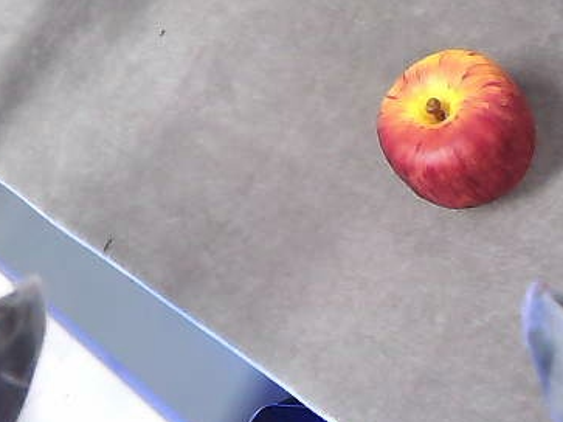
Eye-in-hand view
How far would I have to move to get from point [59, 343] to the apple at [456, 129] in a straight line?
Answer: approx. 282 millimetres
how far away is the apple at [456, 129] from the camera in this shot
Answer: approx. 307 millimetres
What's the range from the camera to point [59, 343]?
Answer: approx. 445 millimetres
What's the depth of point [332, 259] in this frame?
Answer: approx. 384 millimetres
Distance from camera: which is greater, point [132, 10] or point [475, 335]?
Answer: point [132, 10]
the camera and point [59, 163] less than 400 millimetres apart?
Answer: no
